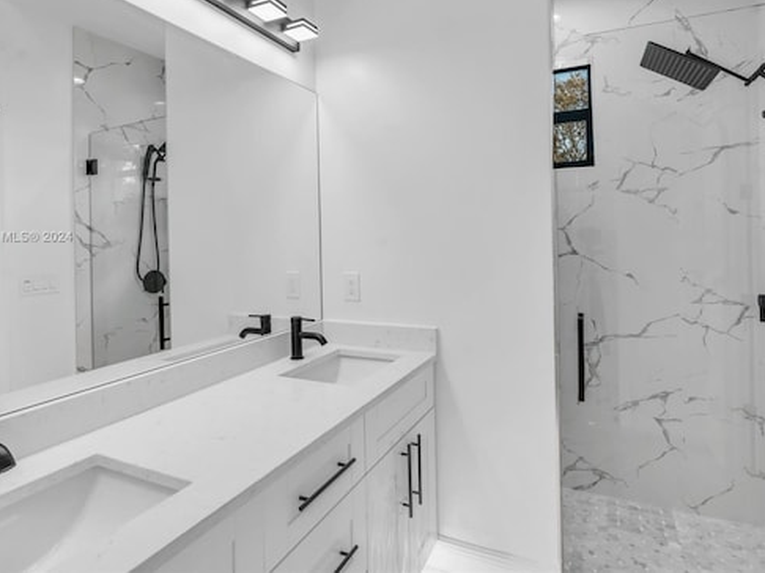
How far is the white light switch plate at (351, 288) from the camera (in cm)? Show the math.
Edge pixels: (352, 271), (352, 302)
Real size ≈ 13.0 cm
Size in pixels = 302 − 271 = 31 px
Focal length ≈ 480 px
Distance = focal length × real size / size in pixels = 480 × 13.0 / 31 = 201.3 cm
